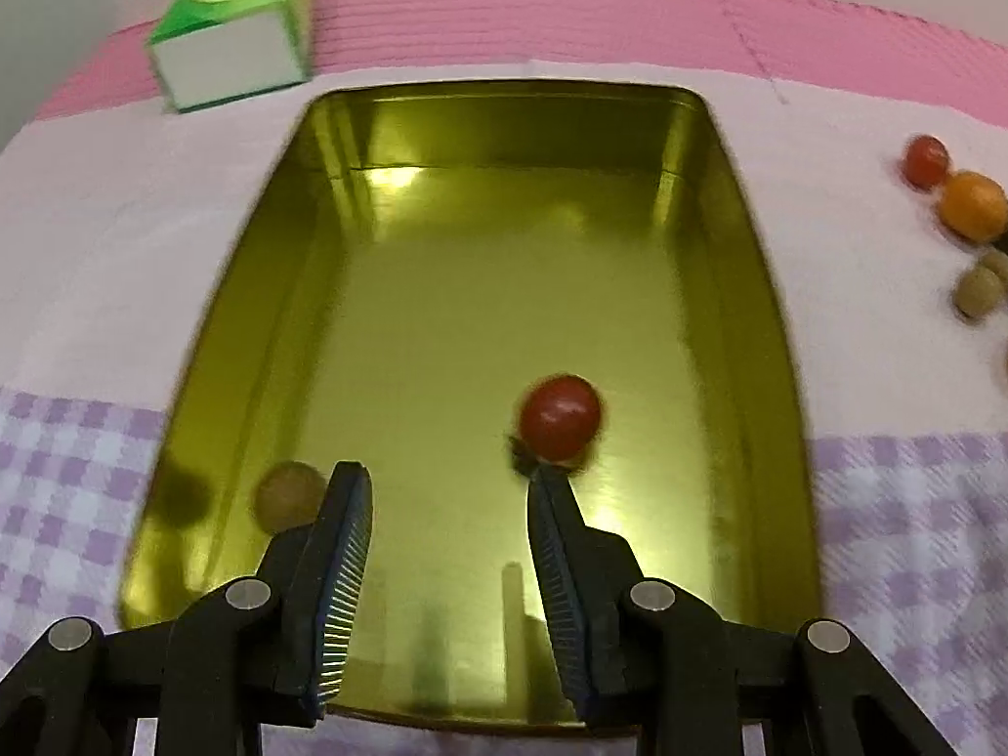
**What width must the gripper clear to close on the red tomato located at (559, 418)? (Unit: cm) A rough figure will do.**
2 cm

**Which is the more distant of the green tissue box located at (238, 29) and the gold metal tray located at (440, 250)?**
the green tissue box

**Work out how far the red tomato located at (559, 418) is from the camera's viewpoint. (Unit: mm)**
175 mm

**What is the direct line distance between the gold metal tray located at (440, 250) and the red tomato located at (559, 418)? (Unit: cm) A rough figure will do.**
10 cm

